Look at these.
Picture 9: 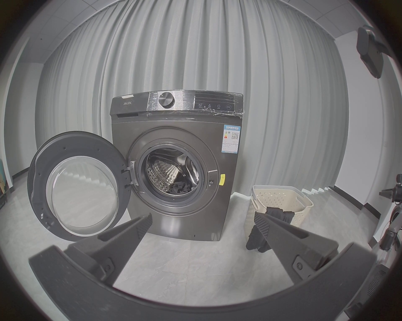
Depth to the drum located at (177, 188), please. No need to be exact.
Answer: 65 centimetres, roughly.
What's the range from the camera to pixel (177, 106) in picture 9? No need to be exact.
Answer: Estimated at 38 centimetres.
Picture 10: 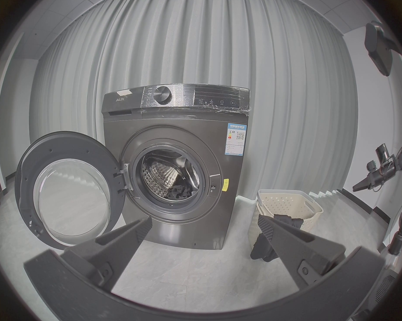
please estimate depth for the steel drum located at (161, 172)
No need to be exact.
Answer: That's 75 centimetres.
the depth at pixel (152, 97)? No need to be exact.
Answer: Close to 35 centimetres.
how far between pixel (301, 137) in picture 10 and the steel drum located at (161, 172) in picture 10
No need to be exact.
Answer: 130 centimetres or so.
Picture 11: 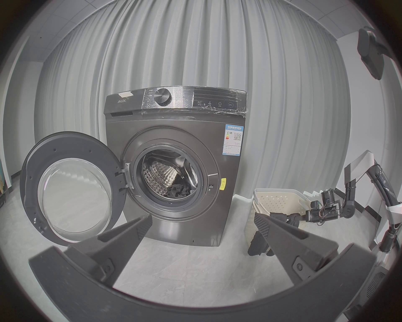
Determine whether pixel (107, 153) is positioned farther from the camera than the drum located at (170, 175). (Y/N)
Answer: N
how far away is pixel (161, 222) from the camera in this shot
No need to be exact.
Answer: It's 52 centimetres away.
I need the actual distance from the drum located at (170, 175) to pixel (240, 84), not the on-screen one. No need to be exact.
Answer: roughly 90 centimetres
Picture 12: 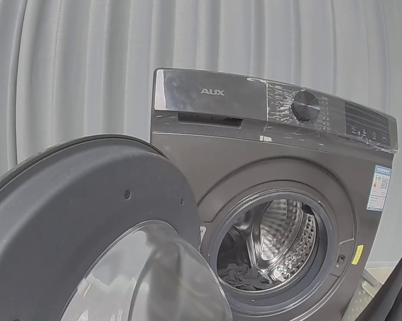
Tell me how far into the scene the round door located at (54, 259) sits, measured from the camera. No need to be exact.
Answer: It's 11 centimetres away.
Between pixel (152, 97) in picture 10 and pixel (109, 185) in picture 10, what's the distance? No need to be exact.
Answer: roughly 38 centimetres
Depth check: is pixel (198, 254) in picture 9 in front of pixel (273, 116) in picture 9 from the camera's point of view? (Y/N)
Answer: Y
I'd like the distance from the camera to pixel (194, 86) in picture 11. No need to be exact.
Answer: Around 34 centimetres.
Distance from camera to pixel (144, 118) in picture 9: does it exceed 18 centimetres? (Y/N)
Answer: Y
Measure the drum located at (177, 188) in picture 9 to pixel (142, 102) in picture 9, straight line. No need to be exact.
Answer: It comes to 50 centimetres.
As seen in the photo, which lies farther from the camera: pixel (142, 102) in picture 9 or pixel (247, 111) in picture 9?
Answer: Pixel (247, 111) in picture 9, I'd say.
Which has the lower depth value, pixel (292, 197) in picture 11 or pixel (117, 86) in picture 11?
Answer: Pixel (292, 197) in picture 11 is closer.
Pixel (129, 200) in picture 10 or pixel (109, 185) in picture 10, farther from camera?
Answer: Pixel (129, 200) in picture 10 sits farther back.
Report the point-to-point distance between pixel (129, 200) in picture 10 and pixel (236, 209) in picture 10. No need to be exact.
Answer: Approximately 86 centimetres.
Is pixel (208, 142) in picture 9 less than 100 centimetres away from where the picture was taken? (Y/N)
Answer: Y
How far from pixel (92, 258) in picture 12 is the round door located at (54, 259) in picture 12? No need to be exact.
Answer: Close to 4 centimetres.
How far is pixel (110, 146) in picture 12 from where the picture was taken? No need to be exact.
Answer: It's 19 centimetres away.
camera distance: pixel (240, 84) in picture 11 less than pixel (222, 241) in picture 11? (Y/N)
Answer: N
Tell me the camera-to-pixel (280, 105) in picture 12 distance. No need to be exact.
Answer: About 45 centimetres.
